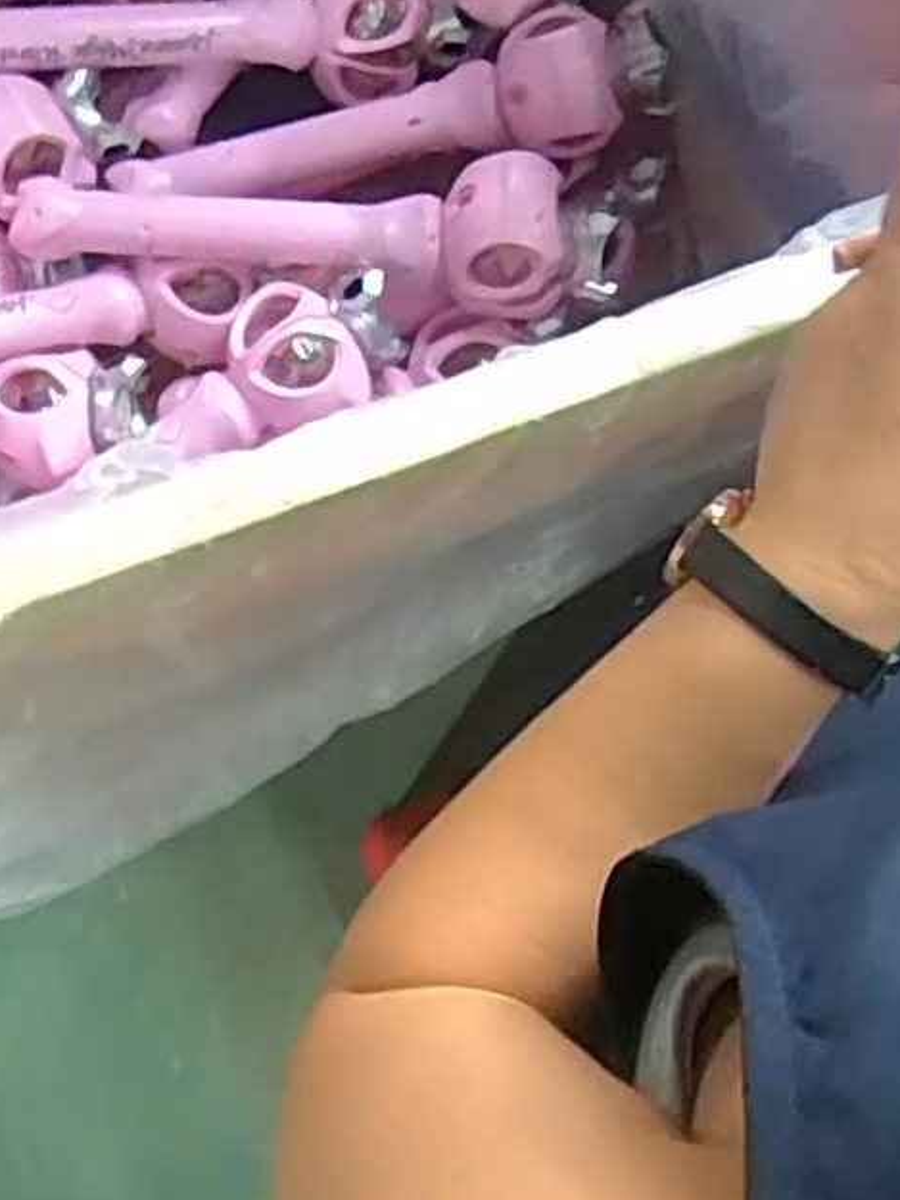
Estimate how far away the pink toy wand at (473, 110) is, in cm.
78.0
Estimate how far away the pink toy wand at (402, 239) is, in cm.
73.1
